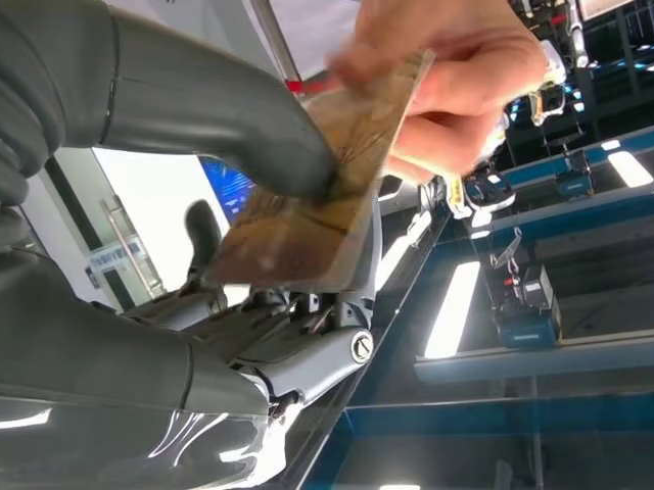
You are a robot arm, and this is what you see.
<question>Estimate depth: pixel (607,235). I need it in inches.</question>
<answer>Maybe 138.4 in.</answer>
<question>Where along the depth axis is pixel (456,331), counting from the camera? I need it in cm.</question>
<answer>The camera is 270.8 cm from pixel (456,331).</answer>
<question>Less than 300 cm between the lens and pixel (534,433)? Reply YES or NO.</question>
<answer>YES</answer>
